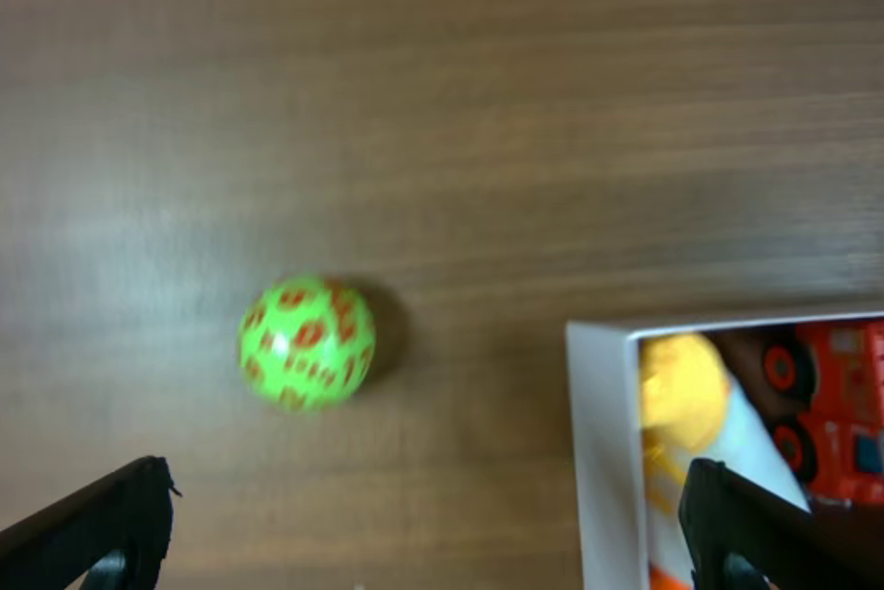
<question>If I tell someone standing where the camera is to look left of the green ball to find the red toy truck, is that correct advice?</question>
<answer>No</answer>
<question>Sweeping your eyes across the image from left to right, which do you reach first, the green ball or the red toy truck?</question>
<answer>The green ball</answer>
